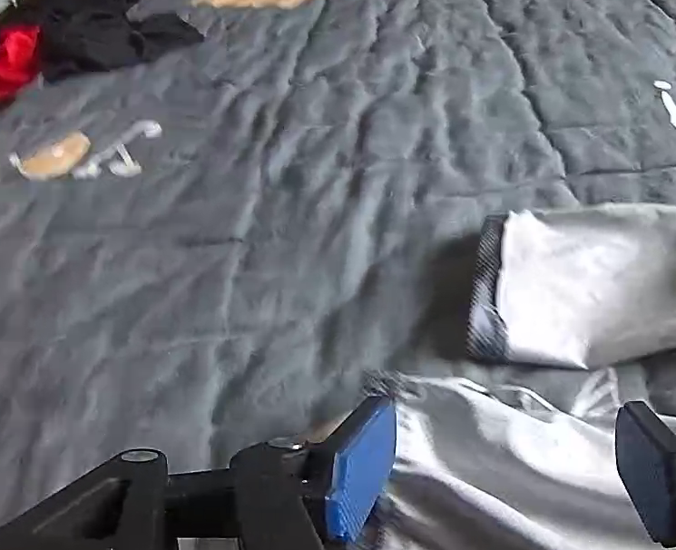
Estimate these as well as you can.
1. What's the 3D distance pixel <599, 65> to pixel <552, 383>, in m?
0.317
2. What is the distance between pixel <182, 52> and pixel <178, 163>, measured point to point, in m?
0.218
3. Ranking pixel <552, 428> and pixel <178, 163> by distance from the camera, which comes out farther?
pixel <178, 163>
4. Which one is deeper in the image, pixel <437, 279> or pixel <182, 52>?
pixel <182, 52>
